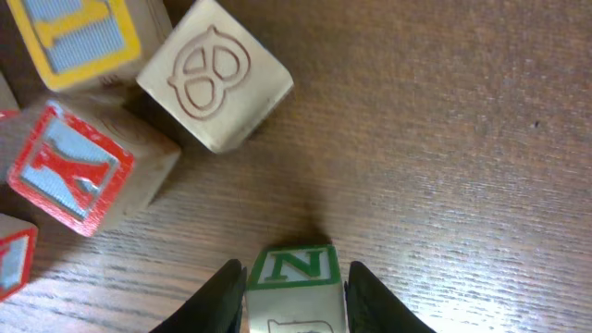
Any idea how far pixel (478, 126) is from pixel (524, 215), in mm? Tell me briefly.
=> Taking depth into account, pixel (478, 126) and pixel (524, 215) are 39 millimetres apart.
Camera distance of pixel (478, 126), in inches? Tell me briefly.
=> In camera coordinates, pixel (478, 126) has a depth of 4.4 inches.
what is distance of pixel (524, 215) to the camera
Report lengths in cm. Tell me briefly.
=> The camera is separated from pixel (524, 215) by 11.4 centimetres.
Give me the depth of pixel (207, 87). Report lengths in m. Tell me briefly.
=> From the lens, pixel (207, 87) is about 0.085 metres away.
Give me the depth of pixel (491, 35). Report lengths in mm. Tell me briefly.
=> The estimated depth of pixel (491, 35) from the camera is 107 millimetres.
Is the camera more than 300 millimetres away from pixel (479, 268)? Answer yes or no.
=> no
